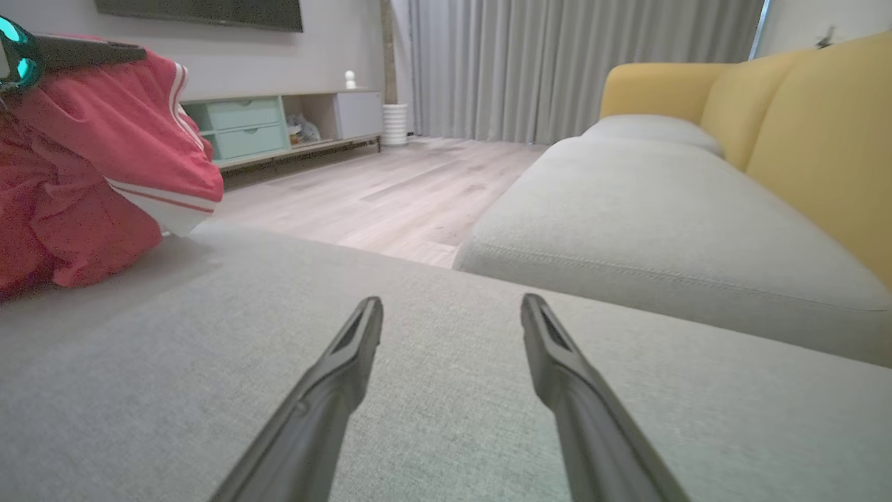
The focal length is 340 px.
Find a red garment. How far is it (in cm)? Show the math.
Location: (109, 173)
Edges: (74, 69), (118, 270)
Span in pixels = sqrt((118 - 74)^2 + (270 - 69)^2) = 206 px
Actual span: about 17.0 cm
Distance from the camera = focal length * actual span / span in pixels = 340 * 17.0 / 206 = 28.1 cm
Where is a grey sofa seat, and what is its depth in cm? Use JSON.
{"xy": [633, 225], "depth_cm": 47.6}
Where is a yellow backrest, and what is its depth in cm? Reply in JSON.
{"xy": [822, 152], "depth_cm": 66.9}
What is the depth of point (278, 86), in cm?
234.2
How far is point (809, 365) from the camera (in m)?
0.22
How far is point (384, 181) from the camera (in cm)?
210.7
